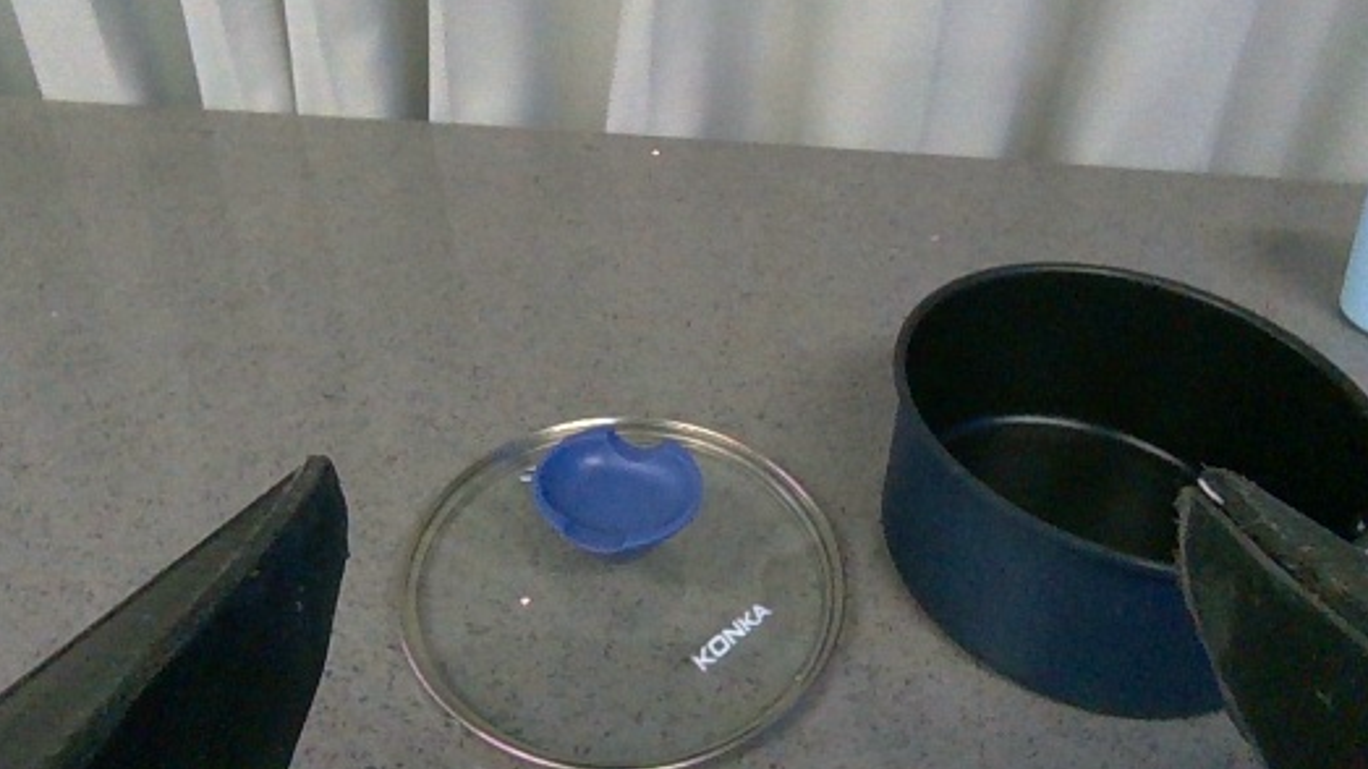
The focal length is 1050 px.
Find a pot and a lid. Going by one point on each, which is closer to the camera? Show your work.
Pot: at (1131, 477), depth: about 45.1 cm
Lid: at (621, 595), depth: about 39.6 cm
Depths: 39.6 < 45.1
Answer: lid
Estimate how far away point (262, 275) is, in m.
0.589
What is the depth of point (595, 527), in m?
0.362
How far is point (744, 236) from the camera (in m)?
0.633
